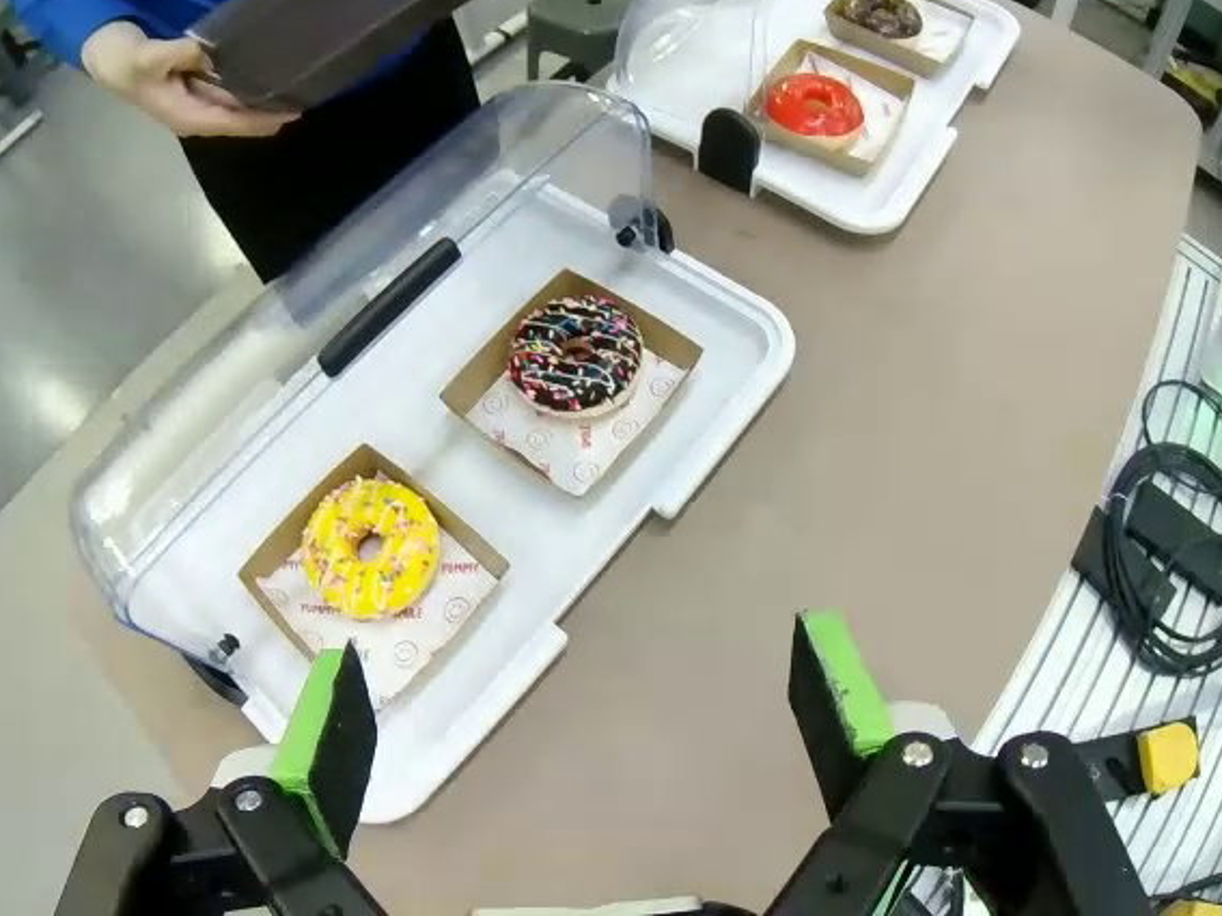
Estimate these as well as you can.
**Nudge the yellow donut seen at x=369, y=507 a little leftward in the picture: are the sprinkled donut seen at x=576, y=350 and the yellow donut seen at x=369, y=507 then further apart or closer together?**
further apart

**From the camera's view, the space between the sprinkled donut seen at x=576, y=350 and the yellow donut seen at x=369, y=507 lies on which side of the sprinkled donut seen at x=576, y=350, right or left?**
left

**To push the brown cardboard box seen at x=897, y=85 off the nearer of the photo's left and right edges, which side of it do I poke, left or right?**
left

